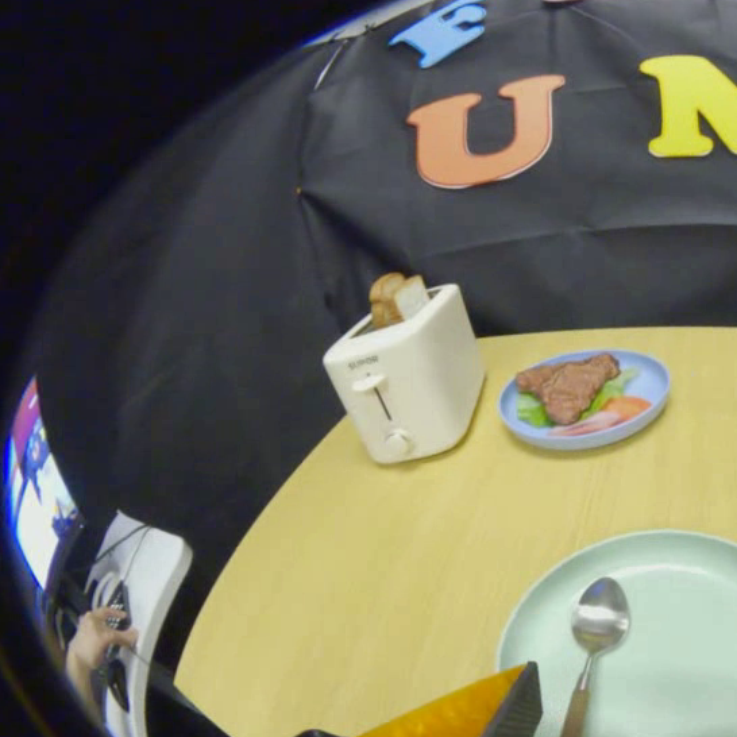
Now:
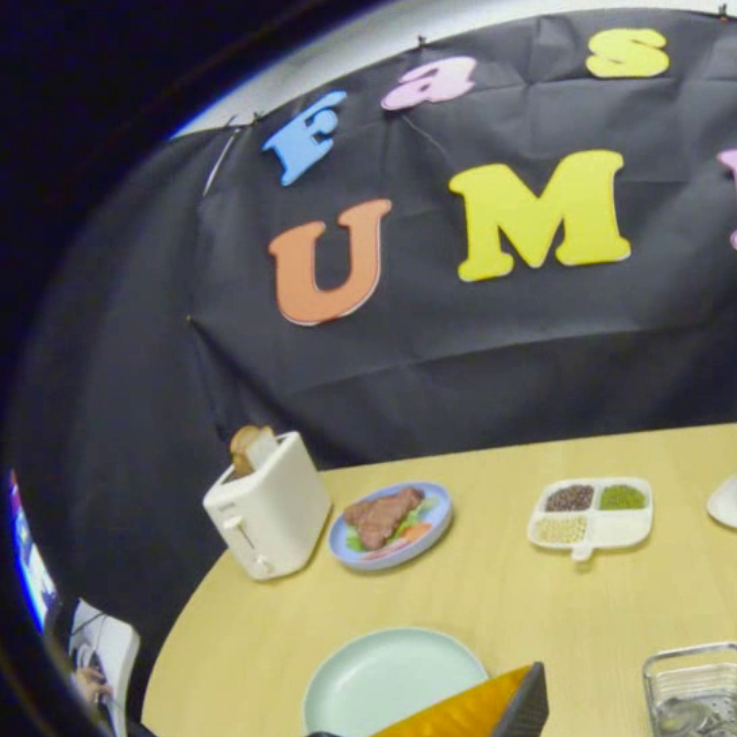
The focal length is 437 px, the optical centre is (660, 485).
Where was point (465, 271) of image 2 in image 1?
[656, 147]
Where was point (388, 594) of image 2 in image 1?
[594, 483]
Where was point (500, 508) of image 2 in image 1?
[721, 389]
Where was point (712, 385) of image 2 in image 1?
out of view
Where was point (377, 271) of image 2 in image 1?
[547, 139]
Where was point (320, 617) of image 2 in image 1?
[486, 512]
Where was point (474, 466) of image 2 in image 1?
[668, 342]
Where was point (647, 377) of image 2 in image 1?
out of view
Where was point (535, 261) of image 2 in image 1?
out of view
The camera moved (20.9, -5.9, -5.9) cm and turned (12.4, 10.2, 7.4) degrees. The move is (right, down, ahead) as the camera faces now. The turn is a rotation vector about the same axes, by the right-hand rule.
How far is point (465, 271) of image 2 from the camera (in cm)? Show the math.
In image 1: (656, 147)
Lens distortion: too large to triangulate
Estimated depth ≈ 72.8 cm
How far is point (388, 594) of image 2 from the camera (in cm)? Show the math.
In image 1: (594, 483)
Lens distortion: too large to triangulate
Estimated depth ≈ 44.2 cm
